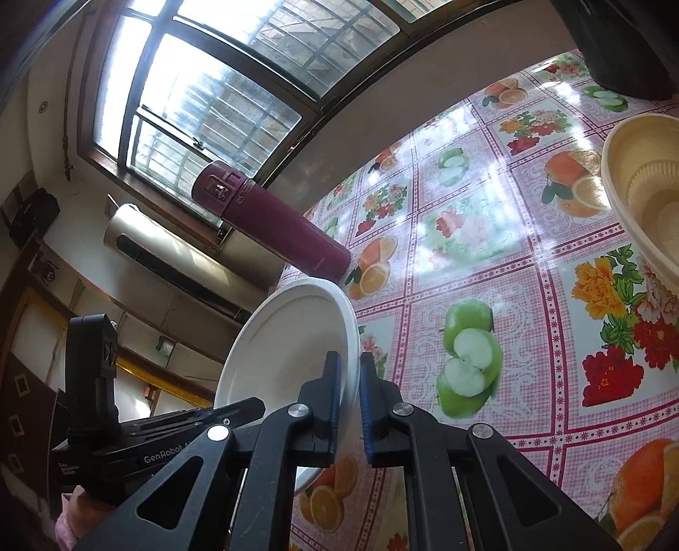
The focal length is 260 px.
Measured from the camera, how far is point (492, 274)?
0.175 m

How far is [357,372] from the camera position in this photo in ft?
0.345

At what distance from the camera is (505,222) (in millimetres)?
185

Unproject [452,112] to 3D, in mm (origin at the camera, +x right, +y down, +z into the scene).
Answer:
(178, -303, 336)

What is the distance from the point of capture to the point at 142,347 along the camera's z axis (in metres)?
1.482

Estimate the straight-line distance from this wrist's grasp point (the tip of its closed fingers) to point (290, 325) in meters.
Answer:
0.081

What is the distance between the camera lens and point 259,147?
1328 mm

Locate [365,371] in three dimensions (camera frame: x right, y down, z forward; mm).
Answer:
(8, 32, 102)

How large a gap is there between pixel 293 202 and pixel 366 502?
1402 millimetres

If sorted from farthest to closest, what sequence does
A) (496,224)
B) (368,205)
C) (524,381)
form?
(368,205) > (496,224) > (524,381)

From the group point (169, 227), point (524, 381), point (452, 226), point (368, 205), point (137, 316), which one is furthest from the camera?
point (169, 227)

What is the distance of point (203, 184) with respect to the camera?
0.245 meters

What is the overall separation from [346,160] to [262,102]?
0.593 m

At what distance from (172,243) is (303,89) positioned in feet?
4.323

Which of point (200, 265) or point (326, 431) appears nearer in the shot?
point (326, 431)

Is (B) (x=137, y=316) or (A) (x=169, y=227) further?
(A) (x=169, y=227)

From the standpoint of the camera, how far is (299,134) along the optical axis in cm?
114.4

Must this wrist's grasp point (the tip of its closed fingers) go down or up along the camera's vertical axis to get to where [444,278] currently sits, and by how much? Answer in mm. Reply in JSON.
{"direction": "up", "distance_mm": 48}

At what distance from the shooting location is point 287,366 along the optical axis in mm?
202

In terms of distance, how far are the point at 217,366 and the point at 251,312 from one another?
0.530 meters

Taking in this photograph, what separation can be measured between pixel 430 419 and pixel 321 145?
3.967ft

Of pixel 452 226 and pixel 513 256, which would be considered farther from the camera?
pixel 452 226

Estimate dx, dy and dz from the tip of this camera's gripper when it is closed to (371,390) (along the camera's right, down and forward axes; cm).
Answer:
(0.8, -0.1, -4.0)

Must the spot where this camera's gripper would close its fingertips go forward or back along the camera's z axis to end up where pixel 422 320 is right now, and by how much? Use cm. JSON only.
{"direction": "forward", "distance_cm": 7.9}

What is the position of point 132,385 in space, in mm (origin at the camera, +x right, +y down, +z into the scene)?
(-1617, 703, 1382)

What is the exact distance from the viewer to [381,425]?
0.238 ft

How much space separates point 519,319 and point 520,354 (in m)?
0.024
